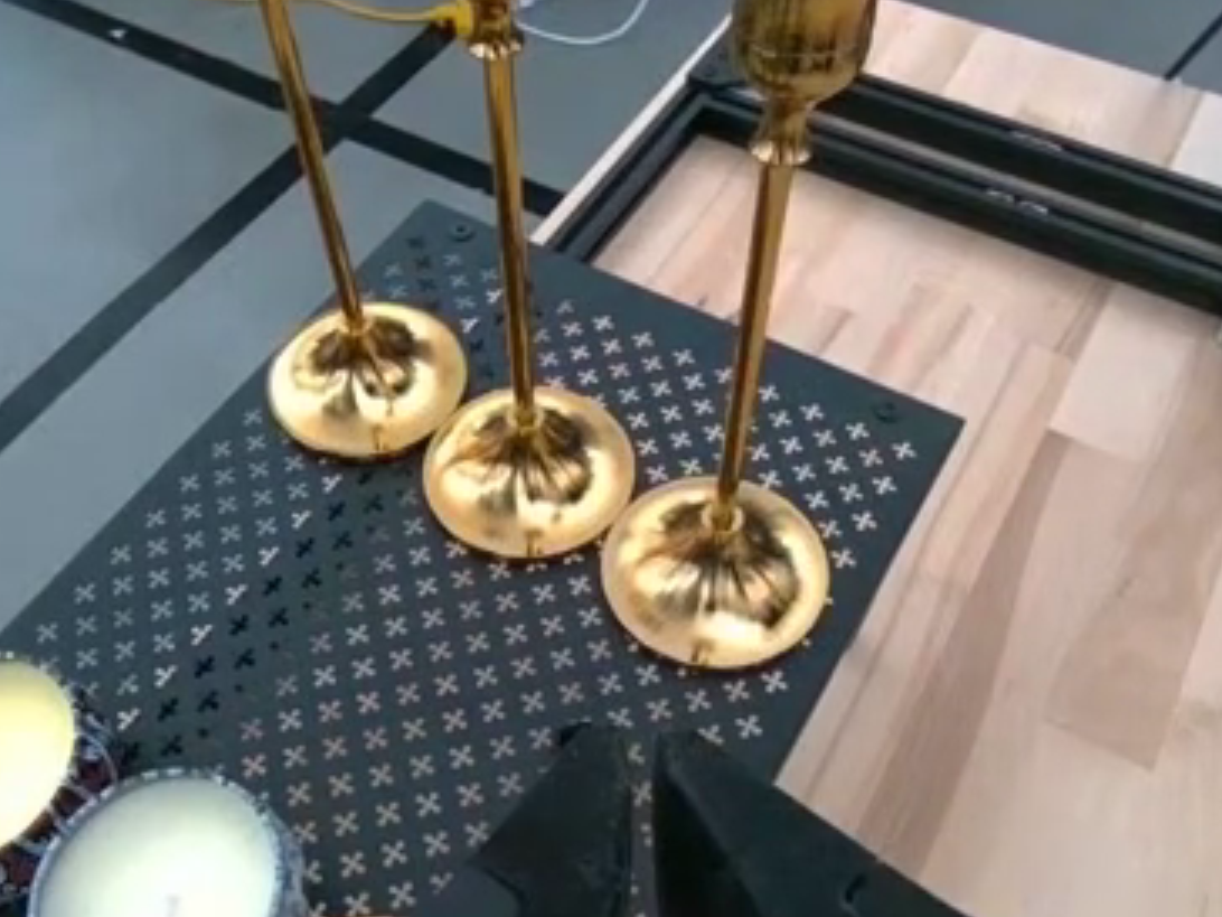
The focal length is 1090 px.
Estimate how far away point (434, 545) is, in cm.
33.9
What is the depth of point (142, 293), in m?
1.76
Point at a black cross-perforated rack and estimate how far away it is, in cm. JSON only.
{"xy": [310, 653], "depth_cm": 32.0}
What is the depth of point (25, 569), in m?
1.49
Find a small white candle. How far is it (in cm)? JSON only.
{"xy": [169, 905], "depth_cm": 24.7}
